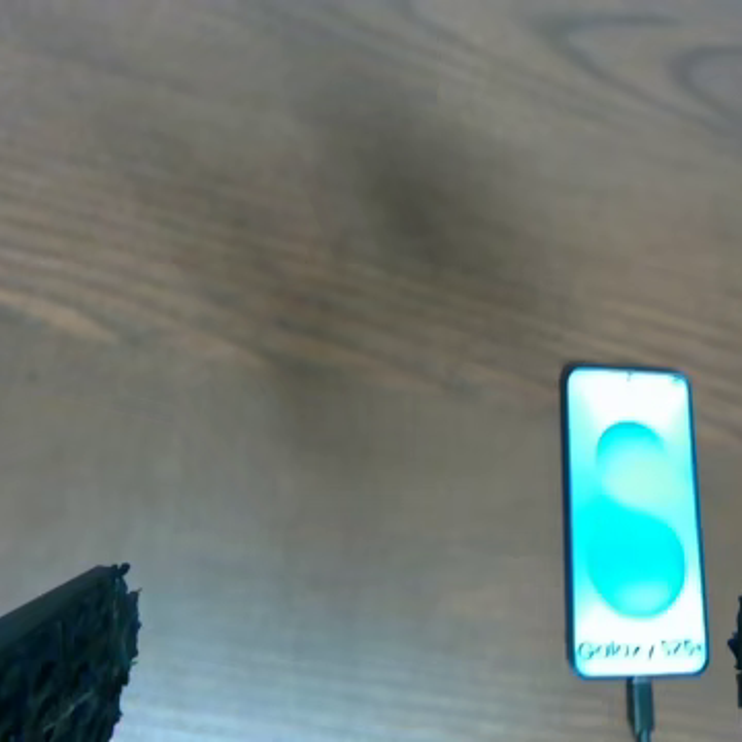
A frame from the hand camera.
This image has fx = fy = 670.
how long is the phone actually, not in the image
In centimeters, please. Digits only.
15.9
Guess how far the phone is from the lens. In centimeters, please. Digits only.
34.3
